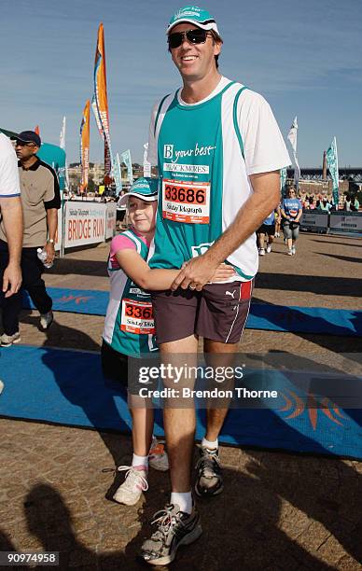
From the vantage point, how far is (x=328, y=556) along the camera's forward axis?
7.89ft

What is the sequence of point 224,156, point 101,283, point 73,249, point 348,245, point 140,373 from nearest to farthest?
point 224,156 → point 140,373 → point 101,283 → point 73,249 → point 348,245

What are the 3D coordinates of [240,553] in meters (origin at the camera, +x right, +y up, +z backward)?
(0.27, -1.24, -2.40)

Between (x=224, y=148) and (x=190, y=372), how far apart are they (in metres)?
1.11

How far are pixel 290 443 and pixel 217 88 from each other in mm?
2296

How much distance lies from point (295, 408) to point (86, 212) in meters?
11.9

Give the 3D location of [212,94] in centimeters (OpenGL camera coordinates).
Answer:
(15, 92, -249)

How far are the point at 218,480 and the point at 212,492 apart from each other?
0.08 metres

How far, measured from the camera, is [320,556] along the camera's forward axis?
2.40 metres

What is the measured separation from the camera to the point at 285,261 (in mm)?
14438

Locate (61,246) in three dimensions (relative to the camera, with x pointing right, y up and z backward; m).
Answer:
(-3.05, 0.98, -13.18)

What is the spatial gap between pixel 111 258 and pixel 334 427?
2.07 metres

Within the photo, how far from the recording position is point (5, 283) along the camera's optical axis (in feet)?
11.8

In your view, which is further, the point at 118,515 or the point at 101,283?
the point at 101,283

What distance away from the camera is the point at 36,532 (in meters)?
2.52

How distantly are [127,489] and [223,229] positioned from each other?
4.93 feet

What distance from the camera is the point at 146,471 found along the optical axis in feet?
9.71

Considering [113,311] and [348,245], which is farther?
[348,245]

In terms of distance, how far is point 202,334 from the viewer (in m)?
2.62

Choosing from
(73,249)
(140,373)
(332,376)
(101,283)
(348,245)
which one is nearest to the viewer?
(140,373)

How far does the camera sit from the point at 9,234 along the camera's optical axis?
354cm

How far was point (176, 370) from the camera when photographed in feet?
8.50
